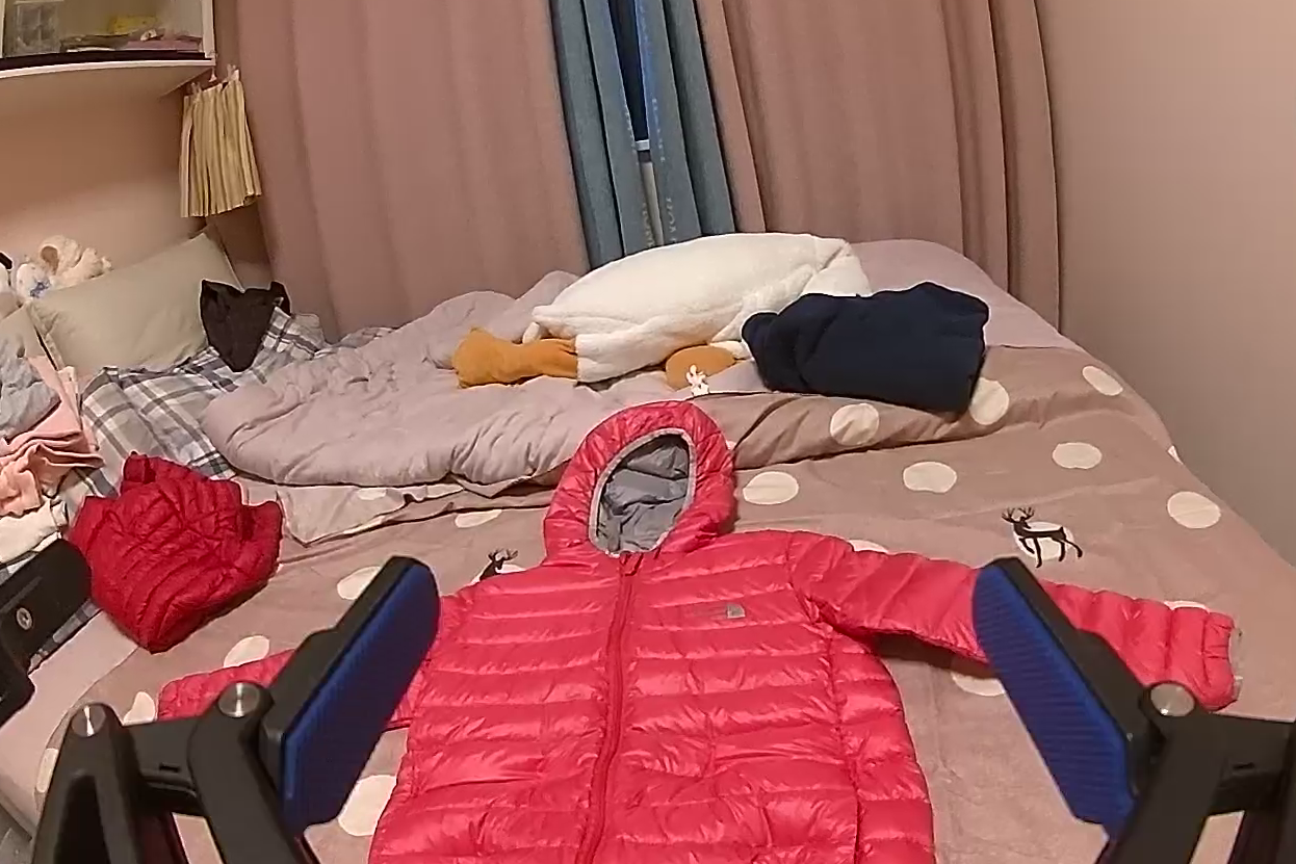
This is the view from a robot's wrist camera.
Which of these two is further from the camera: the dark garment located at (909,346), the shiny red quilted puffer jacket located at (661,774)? The dark garment is the more distant one.
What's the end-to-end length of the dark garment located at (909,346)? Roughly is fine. Looks like 32 cm.
